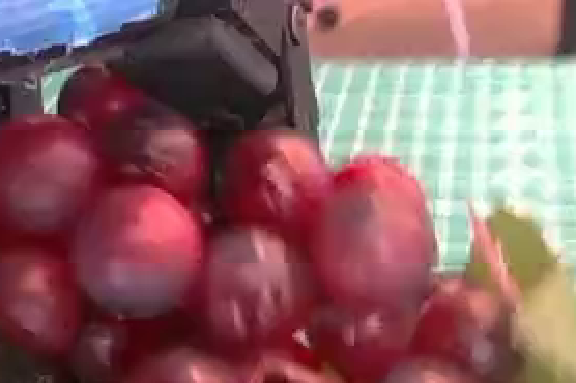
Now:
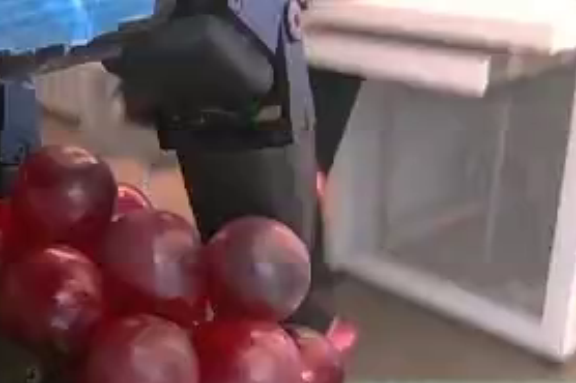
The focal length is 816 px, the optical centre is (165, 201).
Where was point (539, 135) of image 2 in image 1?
out of view
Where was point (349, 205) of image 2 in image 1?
out of view
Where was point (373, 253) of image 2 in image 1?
out of view
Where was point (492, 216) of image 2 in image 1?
out of view
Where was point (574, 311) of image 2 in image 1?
out of view
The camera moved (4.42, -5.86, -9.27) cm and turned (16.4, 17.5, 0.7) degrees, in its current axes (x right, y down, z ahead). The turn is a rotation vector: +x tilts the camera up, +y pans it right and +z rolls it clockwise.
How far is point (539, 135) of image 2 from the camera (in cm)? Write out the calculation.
Same point in image 1: out of view, so can't triangulate
Depth by eye: about 166.7 cm
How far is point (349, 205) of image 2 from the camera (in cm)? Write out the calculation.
Same point in image 1: out of view, so can't triangulate
Depth by eye: about 221.1 cm
